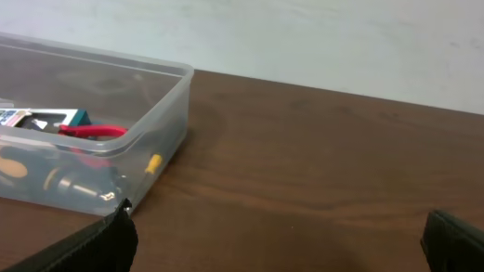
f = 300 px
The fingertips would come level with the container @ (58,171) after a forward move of 0.14 m.
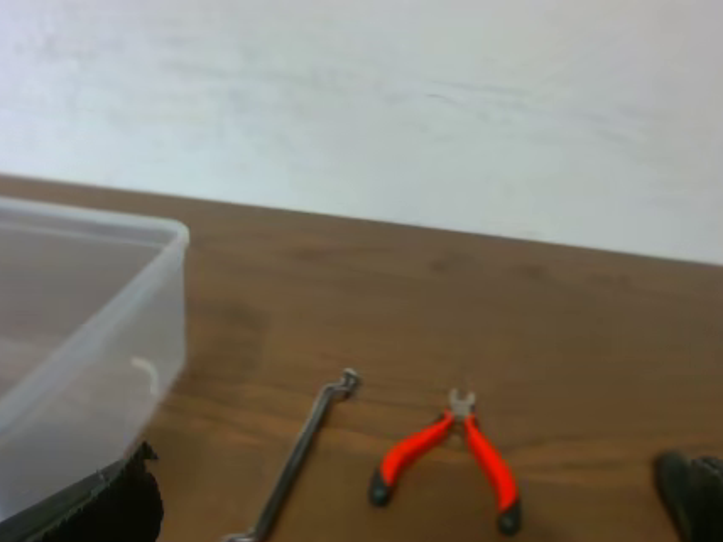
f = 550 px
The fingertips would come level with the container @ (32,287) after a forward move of 0.26 m.
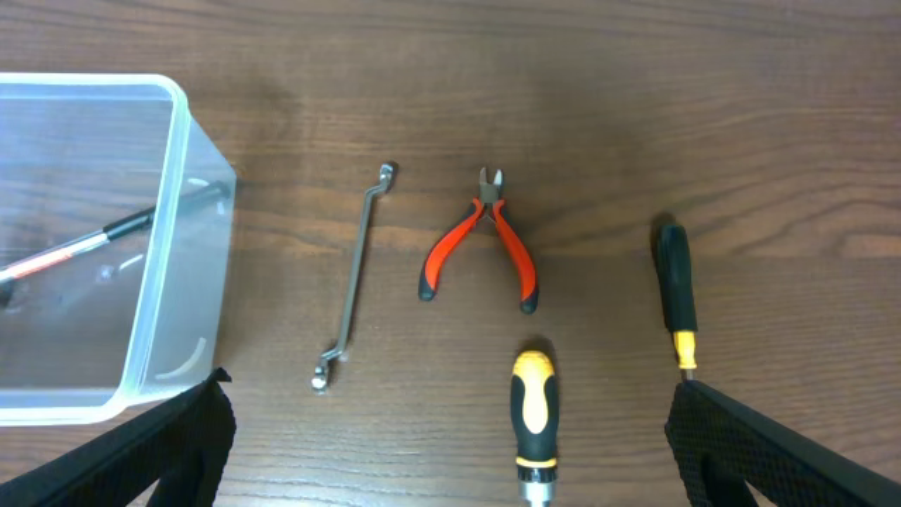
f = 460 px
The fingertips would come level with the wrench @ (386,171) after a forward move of 0.26 m.
